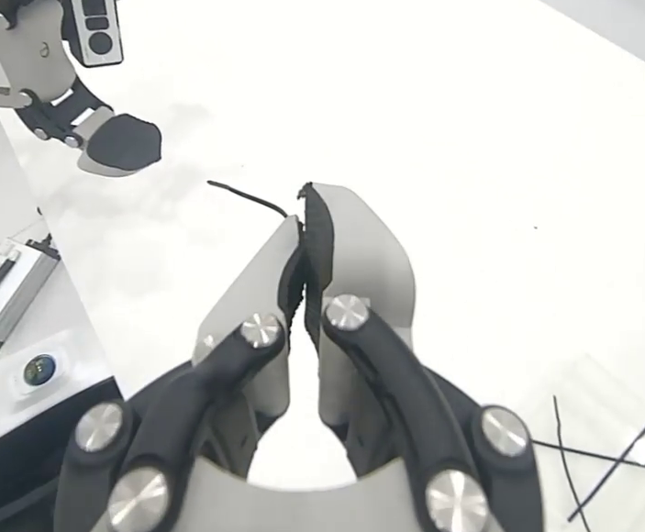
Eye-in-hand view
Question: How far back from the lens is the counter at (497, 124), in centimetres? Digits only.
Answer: 38.1

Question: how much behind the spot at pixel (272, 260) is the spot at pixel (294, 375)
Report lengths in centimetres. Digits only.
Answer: 23.9

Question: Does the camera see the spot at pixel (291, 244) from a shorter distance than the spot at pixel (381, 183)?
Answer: Yes.

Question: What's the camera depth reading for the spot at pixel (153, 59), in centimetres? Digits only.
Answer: 46.3

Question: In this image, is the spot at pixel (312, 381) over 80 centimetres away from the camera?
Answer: No.

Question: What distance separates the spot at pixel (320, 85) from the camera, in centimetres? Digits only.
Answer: 42.0

